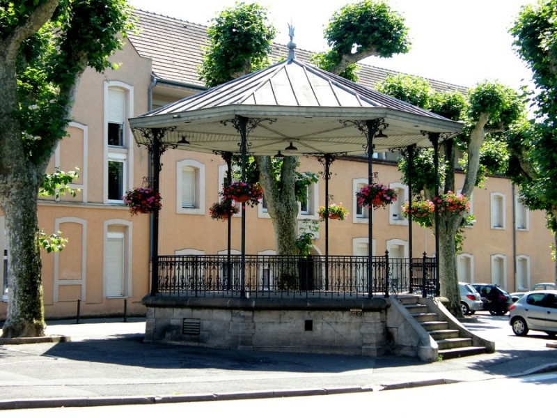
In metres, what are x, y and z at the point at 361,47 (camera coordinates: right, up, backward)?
(2.54, 4.93, -23.88)

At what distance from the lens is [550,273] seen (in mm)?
46875

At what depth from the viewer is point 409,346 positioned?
15859mm

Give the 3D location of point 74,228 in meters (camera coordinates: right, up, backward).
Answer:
(-7.21, -0.70, -27.64)

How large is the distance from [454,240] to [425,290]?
1163 cm

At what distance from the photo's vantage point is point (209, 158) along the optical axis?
31594mm

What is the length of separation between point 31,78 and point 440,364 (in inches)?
462

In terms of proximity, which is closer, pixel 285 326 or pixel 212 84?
pixel 285 326

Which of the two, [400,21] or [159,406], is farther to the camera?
[400,21]

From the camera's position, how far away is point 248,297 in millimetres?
16062

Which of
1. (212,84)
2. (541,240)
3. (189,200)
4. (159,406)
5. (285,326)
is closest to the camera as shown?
(159,406)

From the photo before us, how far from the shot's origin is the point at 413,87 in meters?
27.2

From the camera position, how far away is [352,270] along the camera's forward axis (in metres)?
18.2

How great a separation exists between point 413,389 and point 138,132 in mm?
9222

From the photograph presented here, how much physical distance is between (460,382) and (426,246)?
2598cm

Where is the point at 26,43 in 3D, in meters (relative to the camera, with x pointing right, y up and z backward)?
(-6.20, 4.07, -19.23)

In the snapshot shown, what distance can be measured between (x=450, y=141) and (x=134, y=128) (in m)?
14.4

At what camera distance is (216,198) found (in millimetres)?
31469

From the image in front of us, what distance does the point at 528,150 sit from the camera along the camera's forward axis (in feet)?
92.8

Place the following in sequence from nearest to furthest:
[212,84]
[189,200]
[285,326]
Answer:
1. [285,326]
2. [212,84]
3. [189,200]

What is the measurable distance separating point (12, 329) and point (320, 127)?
827 cm

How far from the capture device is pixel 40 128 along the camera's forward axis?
57.5 ft

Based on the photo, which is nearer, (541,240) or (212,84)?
(212,84)
